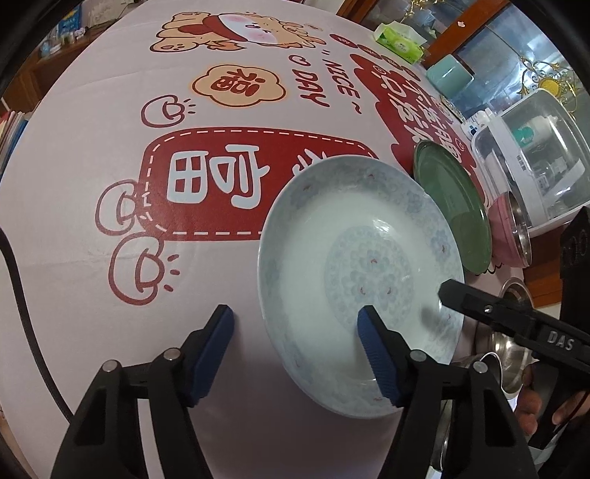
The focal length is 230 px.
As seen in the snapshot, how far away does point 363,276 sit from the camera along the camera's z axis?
0.156 meters

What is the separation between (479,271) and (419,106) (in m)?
0.305

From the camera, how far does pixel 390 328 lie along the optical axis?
0.151 m

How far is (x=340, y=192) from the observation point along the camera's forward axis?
0.158 m

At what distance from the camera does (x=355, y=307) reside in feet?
0.485

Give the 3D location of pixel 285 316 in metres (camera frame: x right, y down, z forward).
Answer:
(-0.006, 0.045, 0.128)

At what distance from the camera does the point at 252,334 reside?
0.403 ft

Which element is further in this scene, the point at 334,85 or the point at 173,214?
the point at 334,85

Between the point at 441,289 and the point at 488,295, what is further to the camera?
the point at 441,289

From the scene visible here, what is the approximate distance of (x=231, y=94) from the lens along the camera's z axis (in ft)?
0.577

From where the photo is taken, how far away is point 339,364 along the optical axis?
0.426 ft

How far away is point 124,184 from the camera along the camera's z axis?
4.76 inches

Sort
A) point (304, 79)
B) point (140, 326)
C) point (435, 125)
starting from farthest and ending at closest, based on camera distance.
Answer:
point (435, 125), point (304, 79), point (140, 326)

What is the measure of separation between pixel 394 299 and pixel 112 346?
0.642ft

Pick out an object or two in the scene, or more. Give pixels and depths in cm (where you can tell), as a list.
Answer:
- printed tablecloth [89,155]
- white patterned plate [354,282]: 15.3 cm

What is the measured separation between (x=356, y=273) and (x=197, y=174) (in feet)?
0.424

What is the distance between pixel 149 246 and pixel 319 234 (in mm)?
107

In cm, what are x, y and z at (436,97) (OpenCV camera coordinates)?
(35.0, -36.1, 41.1)
